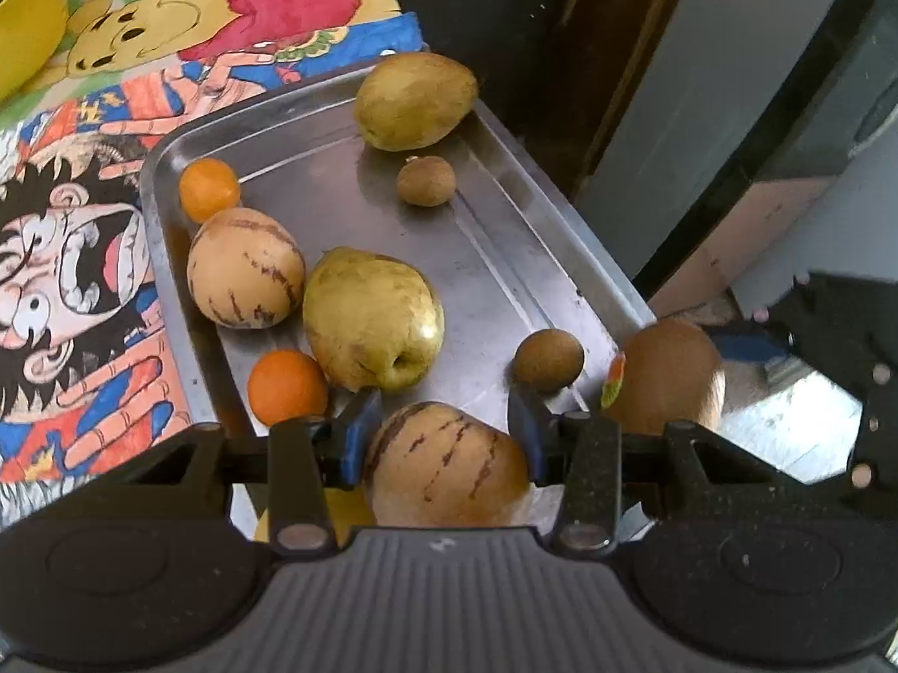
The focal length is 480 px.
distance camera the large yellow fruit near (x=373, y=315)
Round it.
16 cm
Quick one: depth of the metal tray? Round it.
24 cm
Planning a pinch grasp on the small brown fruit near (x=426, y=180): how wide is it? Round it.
3 cm
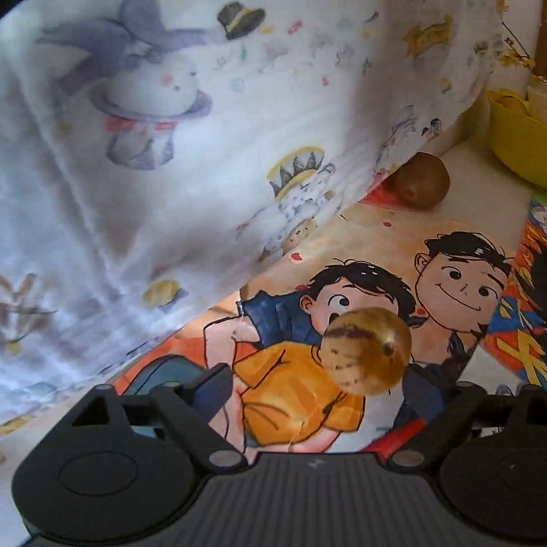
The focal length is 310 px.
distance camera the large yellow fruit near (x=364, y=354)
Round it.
15 cm
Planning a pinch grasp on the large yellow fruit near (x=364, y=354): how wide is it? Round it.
5 cm
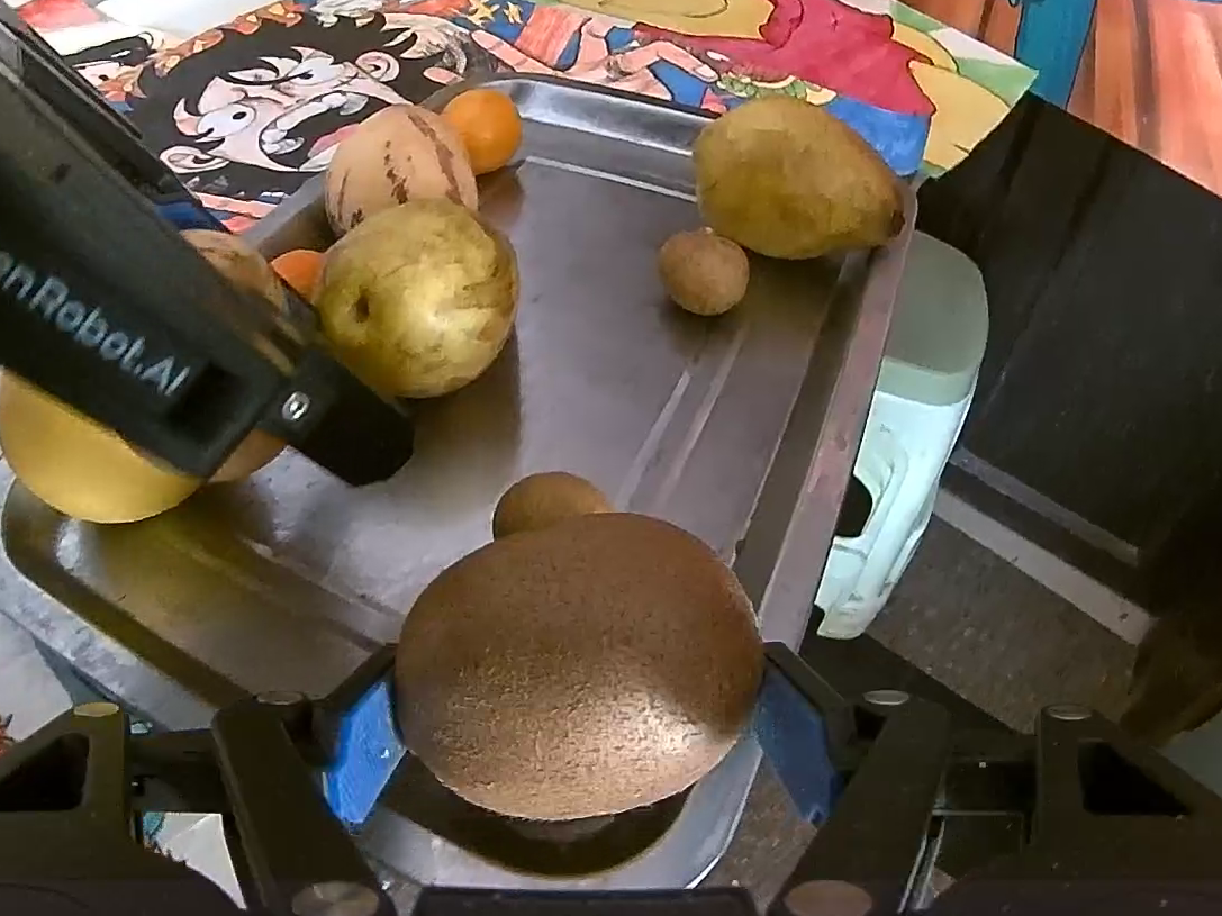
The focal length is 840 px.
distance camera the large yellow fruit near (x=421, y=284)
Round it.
19 cm
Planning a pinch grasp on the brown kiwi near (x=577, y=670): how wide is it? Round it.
6 cm
